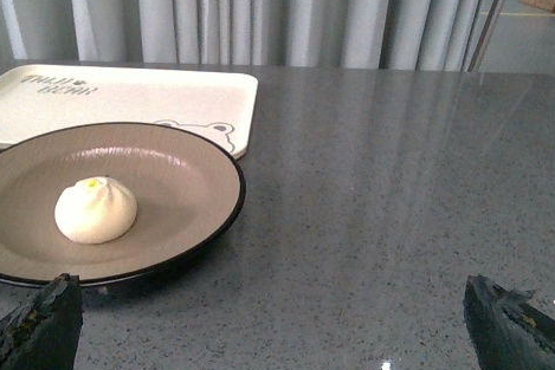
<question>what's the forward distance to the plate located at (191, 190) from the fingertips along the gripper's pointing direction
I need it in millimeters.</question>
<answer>approx. 259 millimeters</answer>
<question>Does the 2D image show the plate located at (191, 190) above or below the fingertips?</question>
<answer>above</answer>
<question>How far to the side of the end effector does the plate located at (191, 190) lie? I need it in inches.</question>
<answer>left by 1.5 inches</answer>
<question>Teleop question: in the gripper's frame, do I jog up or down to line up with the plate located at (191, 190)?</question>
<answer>down</answer>
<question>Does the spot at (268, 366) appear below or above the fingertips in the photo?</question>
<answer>below</answer>
